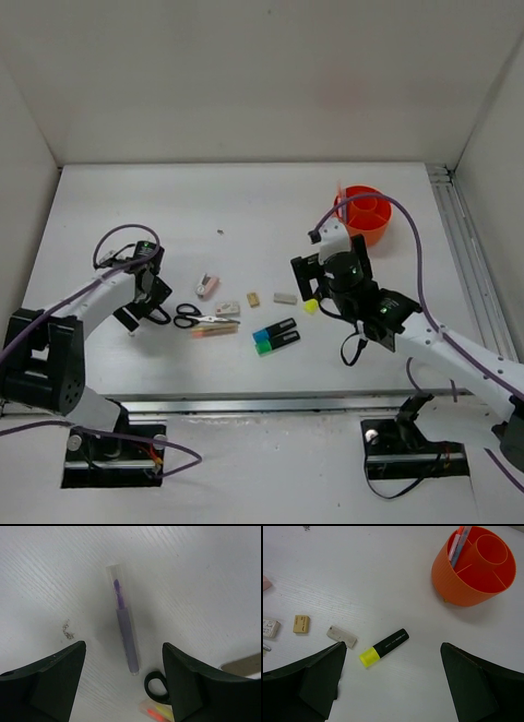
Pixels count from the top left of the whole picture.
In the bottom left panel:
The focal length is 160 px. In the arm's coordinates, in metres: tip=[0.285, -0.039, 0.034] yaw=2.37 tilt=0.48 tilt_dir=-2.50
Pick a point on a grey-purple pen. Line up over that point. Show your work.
Grey-purple pen: pixel (124, 636)
Going straight down, the gripper lands at: (122, 636)
Error right in the picture ≈ 0.002 m
Error up in the picture ≈ 0.001 m
Picture right, in the arm's axes = (cos(yaw), sin(yaw)) = (cos(2.37), sin(2.37)) = (-0.717, 0.697)
Picture up, in the arm's axes = (-sin(yaw), cos(yaw)) = (-0.697, -0.717)
Move = error right × picture right + error up × picture up = 0.002 × (-0.717, 0.697) + 0.001 × (-0.697, -0.717) = (-0.002, 0.001) m
Goal = tip + move = (0.285, -0.039) + (-0.002, 0.001) = (0.283, -0.038) m
Length of the move = √((-0.002)² + 0.001²) = 0.002 m
Lined up to begin with (within 0.02 m)? 0.002 < 0.02, so yes
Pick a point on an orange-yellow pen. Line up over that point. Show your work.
Orange-yellow pen: pixel (159, 714)
Going straight down, the gripper lands at: (122, 636)
Error right in the picture ≈ 0.049 m
Error up in the picture ≈ -0.119 m
Picture right, in the arm's axes = (cos(yaw), sin(yaw)) = (cos(2.37), sin(2.37)) = (-0.717, 0.697)
Picture up, in the arm's axes = (-sin(yaw), cos(yaw)) = (-0.697, -0.717)
Move = error right × picture right + error up × picture up = 0.049 × (-0.717, 0.697) + (-0.119) × (-0.697, -0.717) = (0.048, 0.119) m
Goal = tip + move = (0.285, -0.039) + (0.048, 0.119) = (0.333, 0.080) m
Length of the move = √(0.048² + 0.119²) = 0.128 m
Lined up to begin with (within 0.02 m)? 0.128 ≥ 0.02, so no
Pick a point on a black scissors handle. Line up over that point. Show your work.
Black scissors handle: pixel (157, 687)
Going straight down, the gripper lands at: (122, 636)
Error right in the picture ≈ 0.044 m
Error up in the picture ≈ -0.075 m
Picture right, in the arm's axes = (cos(yaw), sin(yaw)) = (cos(2.37), sin(2.37)) = (-0.717, 0.697)
Picture up, in the arm's axes = (-sin(yaw), cos(yaw)) = (-0.697, -0.717)
Move = error right × picture right + error up × picture up = 0.044 × (-0.717, 0.697) + (-0.075) × (-0.697, -0.717) = (0.021, 0.084) m
Goal = tip + move = (0.285, -0.039) + (0.021, 0.084) = (0.306, 0.045) m
Length of the move = √(0.021² + 0.084²) = 0.087 m
Lined up to begin with (within 0.02 m)? 0.087 ≥ 0.02, so no
